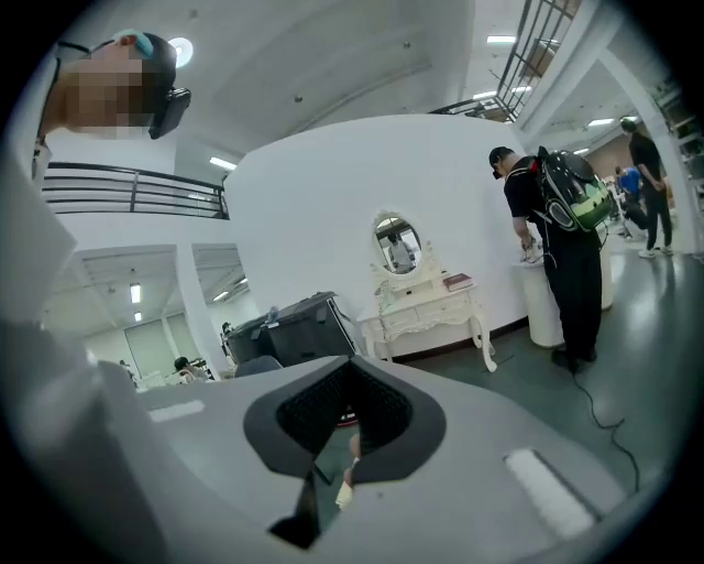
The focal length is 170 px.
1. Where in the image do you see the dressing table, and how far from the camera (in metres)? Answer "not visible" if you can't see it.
(x=430, y=312), 1.2 meters
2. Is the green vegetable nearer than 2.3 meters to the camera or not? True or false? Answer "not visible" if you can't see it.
not visible
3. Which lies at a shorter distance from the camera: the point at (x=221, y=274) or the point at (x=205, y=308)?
The point at (x=205, y=308)
